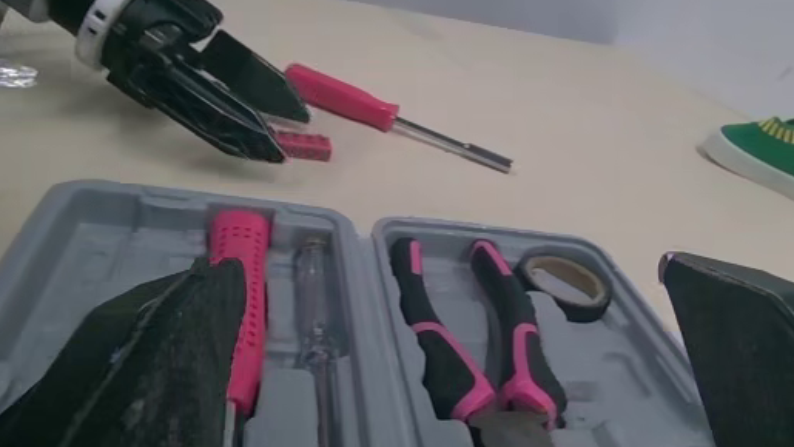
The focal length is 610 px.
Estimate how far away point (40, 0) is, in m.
0.32
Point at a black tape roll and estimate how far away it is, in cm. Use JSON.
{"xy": [555, 276], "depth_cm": 29.7}
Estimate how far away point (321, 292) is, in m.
0.24
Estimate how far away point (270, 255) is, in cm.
25.2
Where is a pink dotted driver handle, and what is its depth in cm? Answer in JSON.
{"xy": [239, 231], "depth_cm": 24.9}
